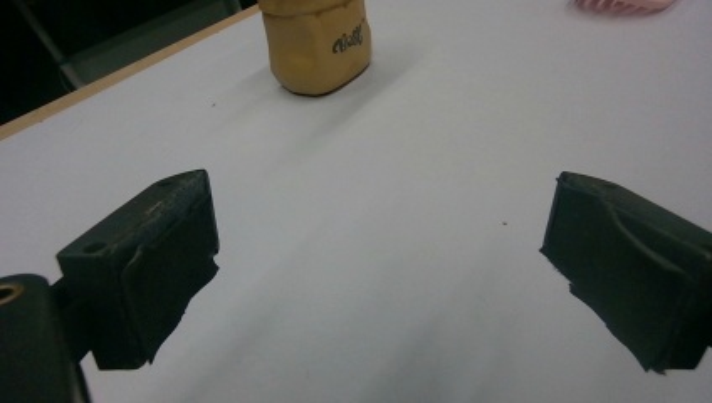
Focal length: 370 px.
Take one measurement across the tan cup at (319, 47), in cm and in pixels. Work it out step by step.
Real span ≈ 7.8 cm
Opposite edges: (269, 47), (370, 47)
Span in the image = 370 - 269 = 101 px
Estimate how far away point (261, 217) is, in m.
0.201
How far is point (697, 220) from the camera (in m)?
0.159
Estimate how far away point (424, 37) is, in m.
0.330
